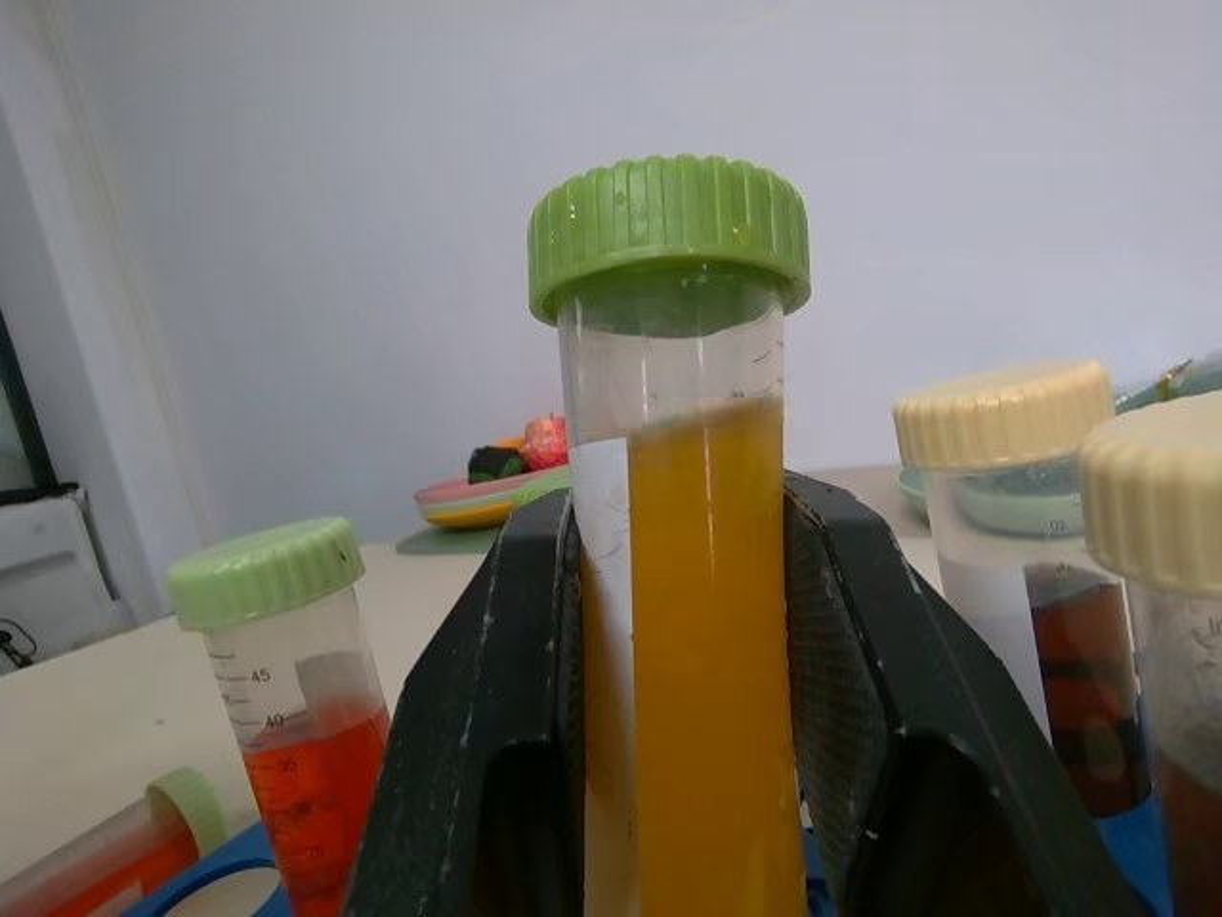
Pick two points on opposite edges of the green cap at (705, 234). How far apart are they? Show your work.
True size ~ 3.0 cm
Edges: (527, 244), (807, 229)
Size in the image = sqrt((807 - 527)**2 + (244 - 229)**2) = 280 px
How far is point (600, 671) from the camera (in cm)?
7.9
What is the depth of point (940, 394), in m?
0.12
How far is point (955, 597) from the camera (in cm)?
13.2
